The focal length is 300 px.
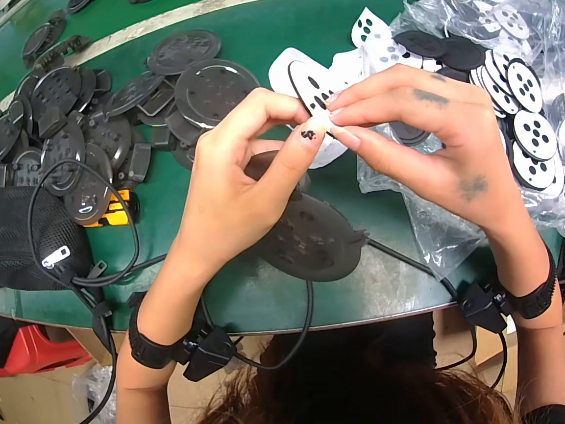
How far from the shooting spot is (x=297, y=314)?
0.269m

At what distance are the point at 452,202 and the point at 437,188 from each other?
14 mm

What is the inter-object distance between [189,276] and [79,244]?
19.2 cm

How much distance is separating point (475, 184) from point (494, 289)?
0.163 m

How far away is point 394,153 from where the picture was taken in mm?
146

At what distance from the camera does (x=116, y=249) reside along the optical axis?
31.0 centimetres

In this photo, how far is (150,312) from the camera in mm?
208

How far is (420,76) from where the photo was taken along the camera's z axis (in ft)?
0.428

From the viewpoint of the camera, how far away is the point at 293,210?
0.188 metres

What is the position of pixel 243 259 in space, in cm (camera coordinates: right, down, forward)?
(-3.8, 4.6, 28.9)

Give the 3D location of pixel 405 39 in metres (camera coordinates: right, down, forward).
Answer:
(0.146, -0.199, 0.287)

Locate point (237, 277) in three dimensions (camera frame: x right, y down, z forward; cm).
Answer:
(-4.4, 6.5, 28.9)

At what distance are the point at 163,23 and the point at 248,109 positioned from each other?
1.071ft

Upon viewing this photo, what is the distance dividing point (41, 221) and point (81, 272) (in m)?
0.076

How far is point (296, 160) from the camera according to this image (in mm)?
158

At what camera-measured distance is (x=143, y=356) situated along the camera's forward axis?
219 millimetres

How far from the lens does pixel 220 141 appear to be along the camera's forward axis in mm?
151
